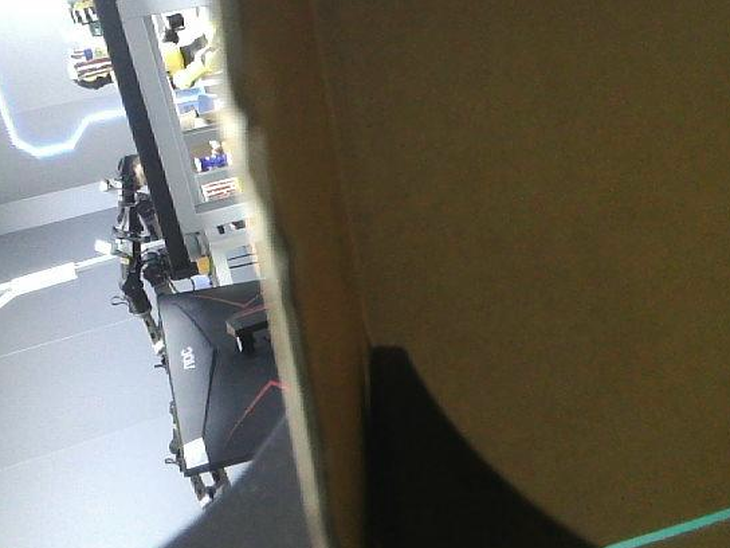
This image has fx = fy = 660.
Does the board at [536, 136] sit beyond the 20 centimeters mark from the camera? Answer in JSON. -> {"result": false}
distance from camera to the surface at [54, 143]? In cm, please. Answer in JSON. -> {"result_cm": 440.0}
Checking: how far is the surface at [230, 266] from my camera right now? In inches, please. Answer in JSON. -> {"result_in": 87.6}
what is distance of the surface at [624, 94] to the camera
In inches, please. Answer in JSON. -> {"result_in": 6.0}
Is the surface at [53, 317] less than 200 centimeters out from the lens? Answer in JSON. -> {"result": false}
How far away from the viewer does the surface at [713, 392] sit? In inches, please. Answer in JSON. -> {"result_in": 7.2}
